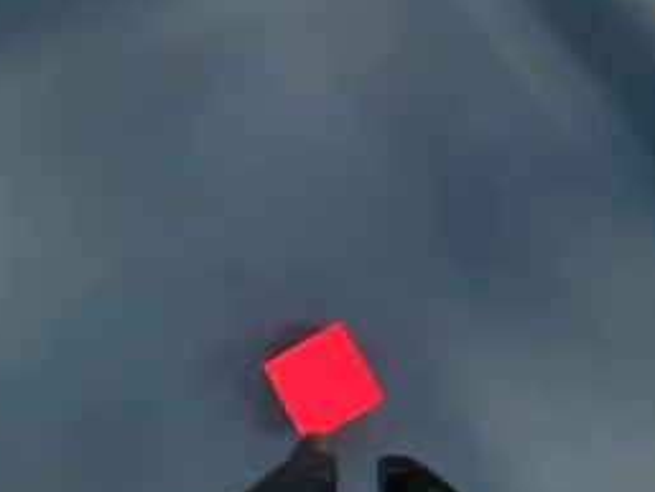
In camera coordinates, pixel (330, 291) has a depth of 17.8cm.
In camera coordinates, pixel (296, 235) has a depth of 17.9cm.
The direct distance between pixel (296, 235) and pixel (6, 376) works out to 8.9cm.
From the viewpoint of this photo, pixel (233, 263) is 17.5cm away.
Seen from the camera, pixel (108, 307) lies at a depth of 16.9cm.
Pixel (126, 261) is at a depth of 17.2cm.
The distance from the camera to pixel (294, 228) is 18.0cm.
